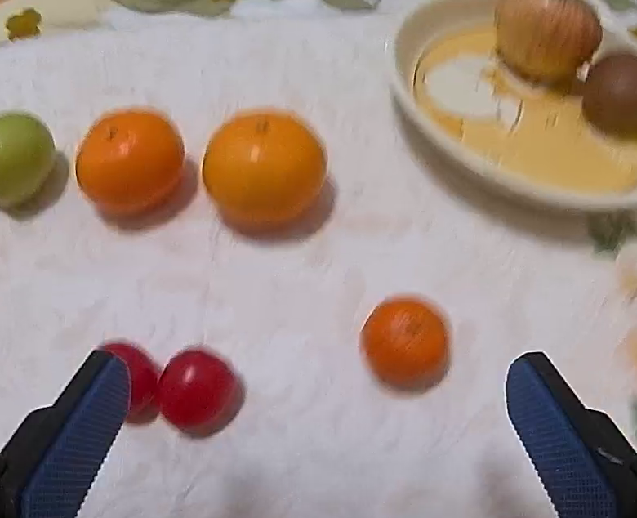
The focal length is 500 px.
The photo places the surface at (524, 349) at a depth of 211 mm.
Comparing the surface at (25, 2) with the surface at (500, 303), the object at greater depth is the surface at (25, 2).
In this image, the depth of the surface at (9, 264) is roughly 240 mm.
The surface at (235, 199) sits 221 mm from the camera.
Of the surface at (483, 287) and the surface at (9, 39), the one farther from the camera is the surface at (9, 39).
